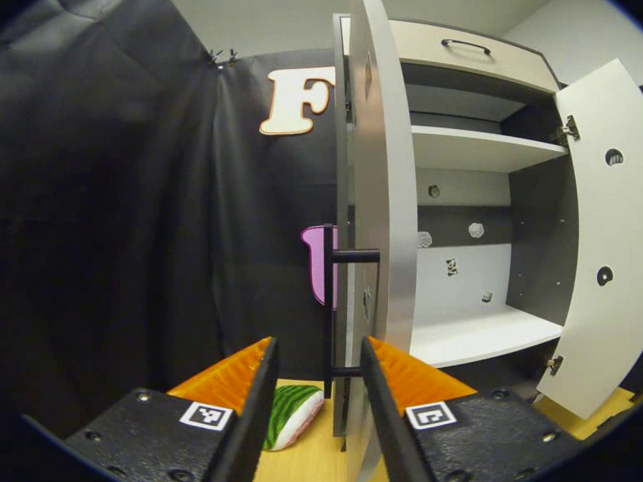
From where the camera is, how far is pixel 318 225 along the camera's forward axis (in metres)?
0.784

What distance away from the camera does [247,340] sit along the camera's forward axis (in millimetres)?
838

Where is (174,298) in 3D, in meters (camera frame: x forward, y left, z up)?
(0.594, 0.369, -0.170)

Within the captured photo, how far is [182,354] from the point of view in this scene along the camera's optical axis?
59.5cm

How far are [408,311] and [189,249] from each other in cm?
67.8

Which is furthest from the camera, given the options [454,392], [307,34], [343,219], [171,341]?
[307,34]

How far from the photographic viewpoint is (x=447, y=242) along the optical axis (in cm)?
65.5

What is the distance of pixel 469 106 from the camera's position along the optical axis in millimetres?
521

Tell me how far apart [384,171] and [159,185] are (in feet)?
1.860

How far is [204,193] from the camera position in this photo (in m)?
0.747

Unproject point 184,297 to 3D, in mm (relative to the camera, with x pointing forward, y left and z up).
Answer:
(642, 366, -177)

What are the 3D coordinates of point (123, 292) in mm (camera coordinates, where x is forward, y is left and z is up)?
(409, 382, -121)

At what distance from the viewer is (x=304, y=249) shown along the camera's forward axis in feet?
2.610

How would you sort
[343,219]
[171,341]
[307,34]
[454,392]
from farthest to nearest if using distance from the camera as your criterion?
1. [307,34]
2. [171,341]
3. [343,219]
4. [454,392]

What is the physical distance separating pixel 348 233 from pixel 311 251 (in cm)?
41.2

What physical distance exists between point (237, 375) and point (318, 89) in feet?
2.843

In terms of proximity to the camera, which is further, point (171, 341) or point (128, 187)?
point (171, 341)

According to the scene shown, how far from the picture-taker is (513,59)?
0.324m

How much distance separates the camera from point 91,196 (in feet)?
1.049

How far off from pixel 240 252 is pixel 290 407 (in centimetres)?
53.2

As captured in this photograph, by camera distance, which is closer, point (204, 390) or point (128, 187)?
point (204, 390)

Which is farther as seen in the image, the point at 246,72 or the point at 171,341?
the point at 246,72

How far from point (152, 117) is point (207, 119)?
305mm
